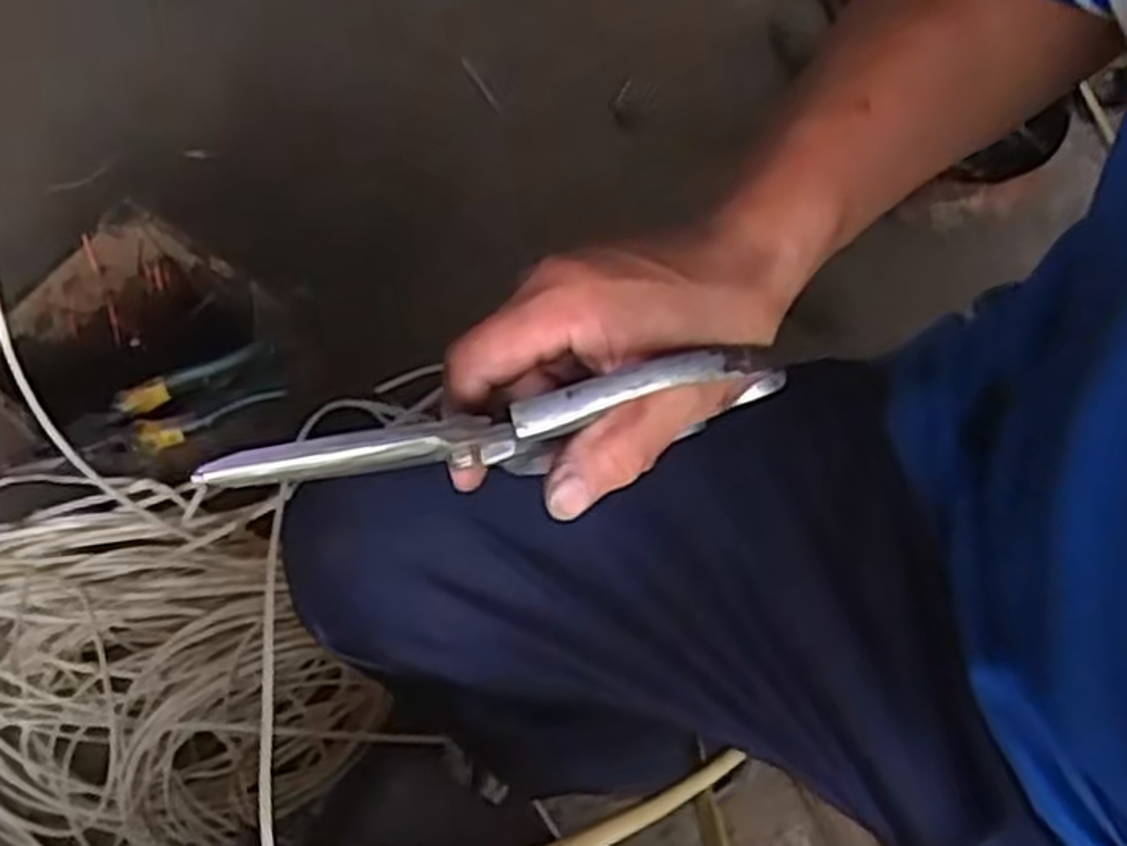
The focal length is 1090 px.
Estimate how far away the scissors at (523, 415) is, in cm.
34.8
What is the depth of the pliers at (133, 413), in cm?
76.2
